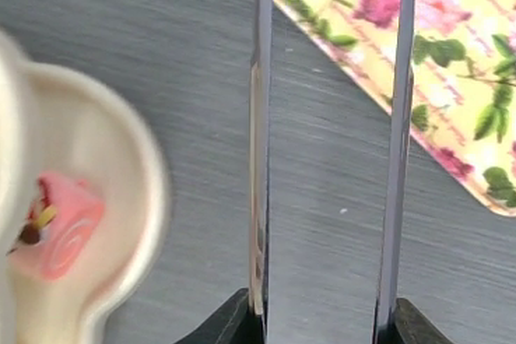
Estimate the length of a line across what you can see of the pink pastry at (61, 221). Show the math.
Physical size: about 5.9 cm
Opposite edges: (41, 278), (76, 180)
Size in the image = sqrt((76 - 41)^2 + (278 - 180)^2) = 104 px
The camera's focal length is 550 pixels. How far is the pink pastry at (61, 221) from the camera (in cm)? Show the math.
Depth = focal length * physical size / size in the image = 550 * 5.9 / 104 = 31.2 cm
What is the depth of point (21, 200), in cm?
21.2
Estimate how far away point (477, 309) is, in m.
0.351
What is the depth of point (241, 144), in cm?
34.6
